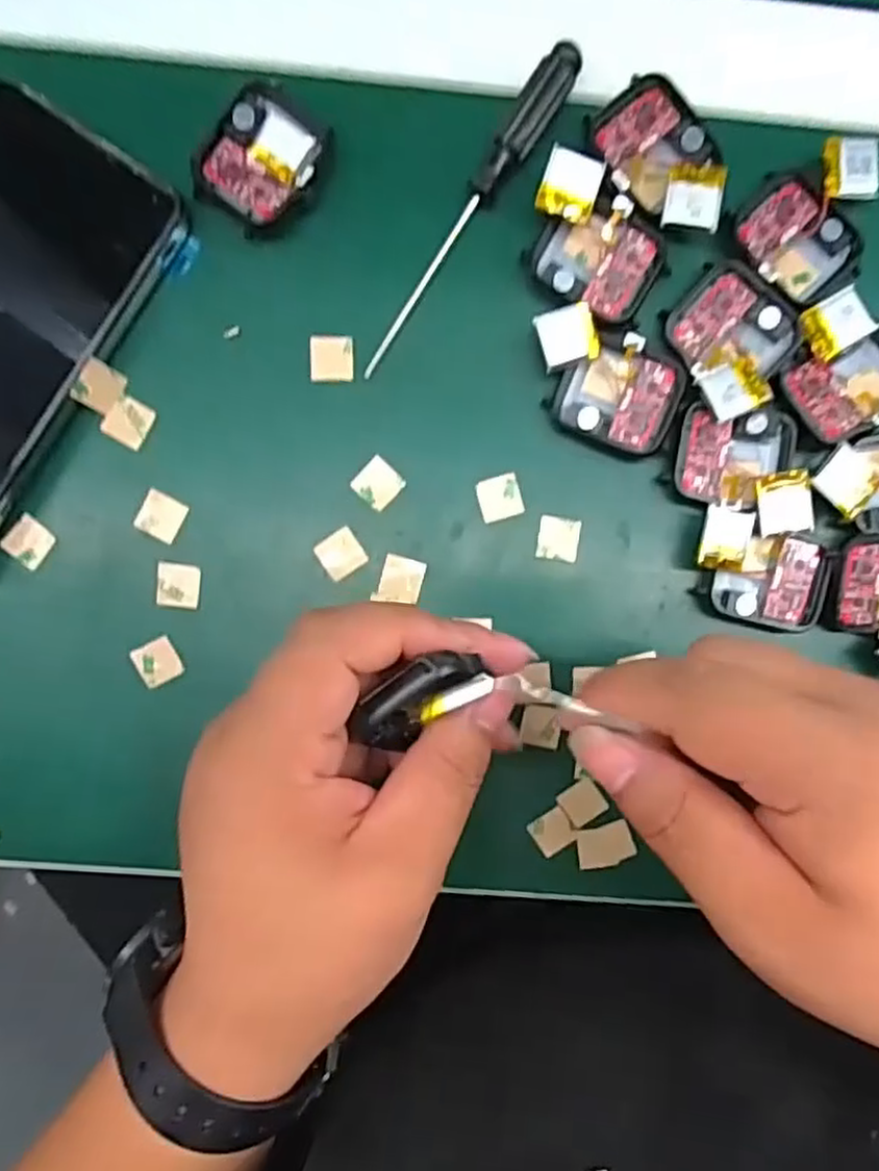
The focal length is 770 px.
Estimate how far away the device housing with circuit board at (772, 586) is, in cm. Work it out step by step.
Opposite edges: (710, 583), (828, 582)
Real size across the line of sight ≈ 4.5 cm
Size in the image = sqrt((828 - 710)^2 + (583 - 582)^2) = 118 px
Depth = focal length * real size / size in the image = 770 * 4.5 / 118 = 29.4 cm
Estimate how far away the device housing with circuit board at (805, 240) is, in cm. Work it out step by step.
Opposite edges: (752, 198), (836, 280)
Real size across the line of sight ≈ 4.3 cm
Size in the image = sqrt((836 - 752)^2 + (280 - 198)^2) = 117 px
Depth = focal length * real size / size in the image = 770 * 4.3 / 117 = 28.3 cm
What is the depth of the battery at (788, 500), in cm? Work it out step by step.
Opposite edges: (786, 472), (786, 535)
Real size across the line of sight ≈ 2.3 cm
Size in the image = 535 - 472 = 63 px
Depth = focal length * real size / size in the image = 770 * 2.3 / 63 = 28.1 cm
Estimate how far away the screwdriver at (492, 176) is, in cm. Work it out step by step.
Opposite edges: (579, 49), (362, 374)
Real size across the line of sight ≈ 14.0 cm
Size in the image = sqrt((579 - 362)^2 + (374 - 49)^2) = 391 px
Depth = focal length * real size / size in the image = 770 * 14.0 / 391 = 27.6 cm
